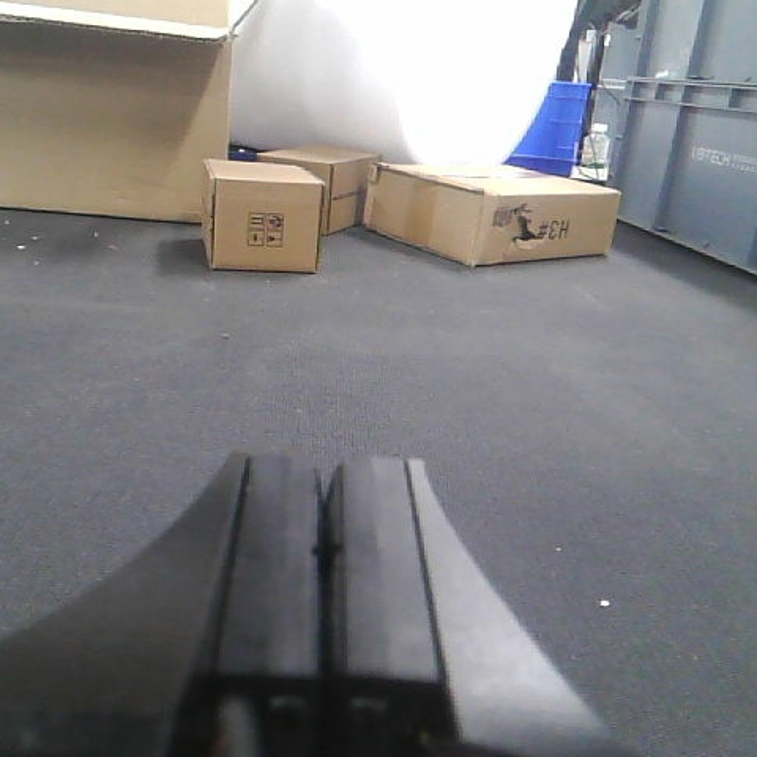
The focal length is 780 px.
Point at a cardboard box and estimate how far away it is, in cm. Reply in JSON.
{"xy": [503, 213], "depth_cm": 90.5}
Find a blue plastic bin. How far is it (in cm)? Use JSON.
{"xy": [549, 149], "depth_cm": 149.3}
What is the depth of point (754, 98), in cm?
95.5
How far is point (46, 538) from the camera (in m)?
0.349
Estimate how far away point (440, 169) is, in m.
1.018
